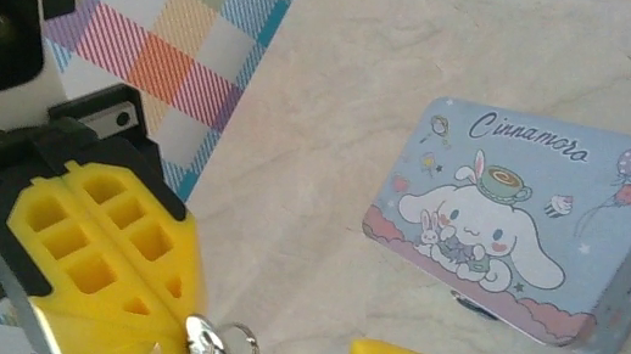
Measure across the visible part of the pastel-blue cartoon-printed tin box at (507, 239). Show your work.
Actual span ≈ 13.6 cm
Edge pixels: (491, 315), (534, 115)
Apparent span = √((534 - 491)² + (315 - 115)²) = 205 px
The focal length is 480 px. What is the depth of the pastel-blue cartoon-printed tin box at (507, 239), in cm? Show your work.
Distance from the camera = focal length × actual span / apparent span = 480 × 13.6 / 205 = 31.8 cm
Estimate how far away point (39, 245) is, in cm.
12.5
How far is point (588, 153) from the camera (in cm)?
28.5
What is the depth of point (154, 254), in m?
0.138
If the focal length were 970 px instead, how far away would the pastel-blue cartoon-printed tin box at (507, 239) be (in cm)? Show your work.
Distance from the camera = focal length × actual span / apparent span = 970 × 13.6 / 205 = 64.4 cm
